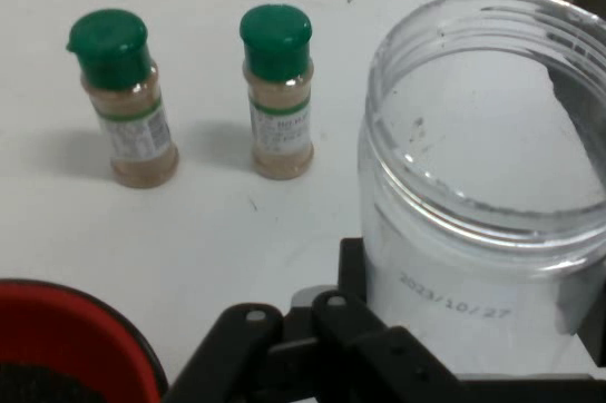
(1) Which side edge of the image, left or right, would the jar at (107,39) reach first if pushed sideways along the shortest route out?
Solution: left
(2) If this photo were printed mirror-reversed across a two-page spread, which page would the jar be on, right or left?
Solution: right
